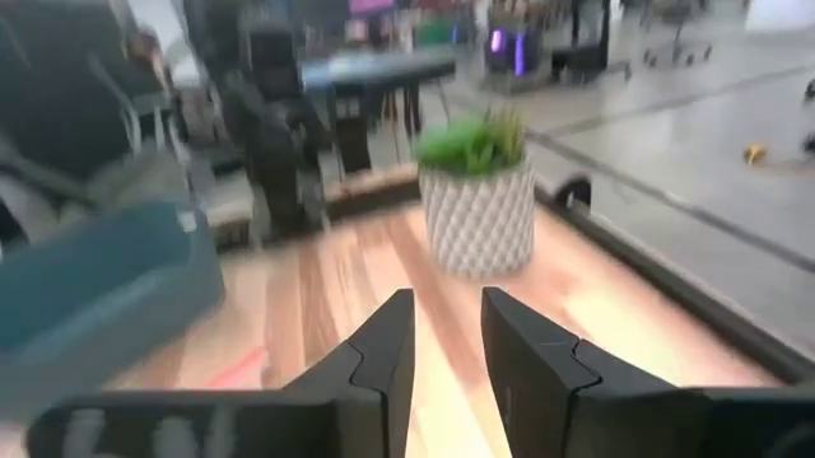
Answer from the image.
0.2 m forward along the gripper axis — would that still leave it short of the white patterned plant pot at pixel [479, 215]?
yes
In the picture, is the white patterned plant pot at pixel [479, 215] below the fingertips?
no
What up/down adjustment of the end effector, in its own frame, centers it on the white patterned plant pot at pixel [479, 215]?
down 0.086 m
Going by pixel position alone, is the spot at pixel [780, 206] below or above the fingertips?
above
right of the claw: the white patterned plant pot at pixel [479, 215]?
yes
